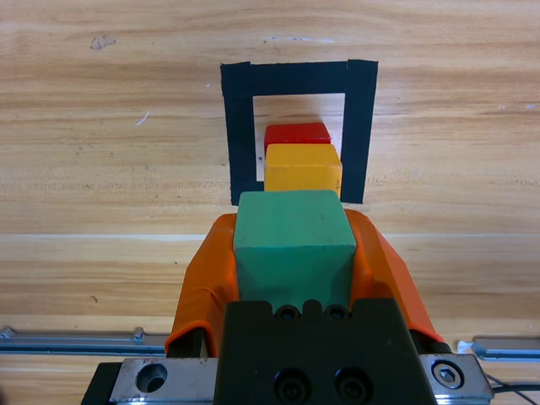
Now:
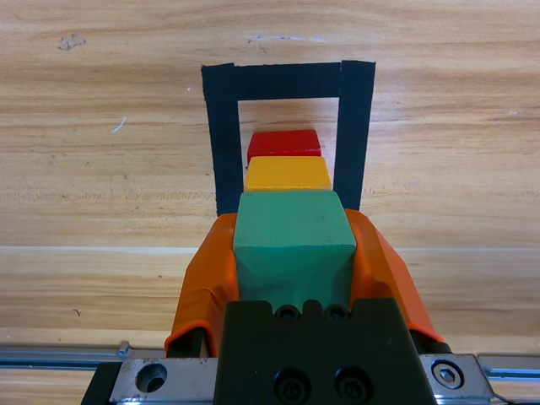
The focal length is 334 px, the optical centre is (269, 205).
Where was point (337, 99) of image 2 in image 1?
[343, 94]
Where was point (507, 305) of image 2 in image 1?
[500, 288]
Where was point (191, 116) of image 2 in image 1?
[209, 111]
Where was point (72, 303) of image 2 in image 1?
[91, 290]
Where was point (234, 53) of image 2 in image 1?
[251, 53]
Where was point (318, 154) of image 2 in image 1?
[329, 142]
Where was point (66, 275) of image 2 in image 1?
[86, 262]
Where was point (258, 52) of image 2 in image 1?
[272, 52]
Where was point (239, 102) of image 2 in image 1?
[254, 97]
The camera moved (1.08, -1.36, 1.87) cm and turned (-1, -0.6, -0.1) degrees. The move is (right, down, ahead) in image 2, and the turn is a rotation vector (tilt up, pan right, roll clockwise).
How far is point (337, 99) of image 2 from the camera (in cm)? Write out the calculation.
In image 1: (343, 94)
Lens distortion: small
With the camera's turn undone = (343, 94) rotated by (1, 0.6, 0.1) degrees = (347, 87)
Shift in y = 87 - 99 = -12 px
Pixels from centre = 87 - 205 = -118 px
Depth = (focal length * move down - pixels from centre * move ahead) / shift = (334 * (-1.36) - (-118) * 1.87) / (-12) = (-454.24 - (-220.66)) / (-12) = -233.58 / (-12) = 19.5 cm
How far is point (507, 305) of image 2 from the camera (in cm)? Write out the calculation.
In image 1: (500, 288)
Lens distortion: small
With the camera's turn undone = (500, 288) rotated by (1, 0.6, 0.1) degrees = (504, 283)
Shift in y = 283 - 305 = -22 px
Pixels from centre = 283 - 205 = 78 px
Depth = (focal length * move down - pixels from centre * move ahead) / shift = (334 * (-1.36) - 78 * 1.87) / (-22) = (-454.24 - 145.86) / (-22) = -600.1 / (-22) = 27.3 cm
